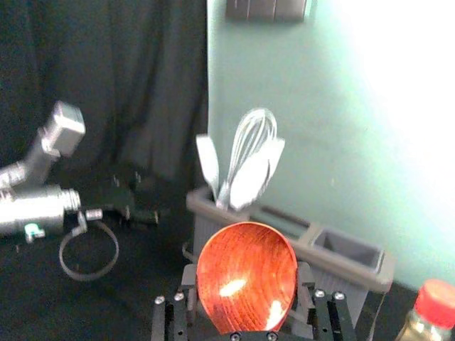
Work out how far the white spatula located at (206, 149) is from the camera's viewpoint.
36.2 centimeters
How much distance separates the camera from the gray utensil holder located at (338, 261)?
26.0 centimeters
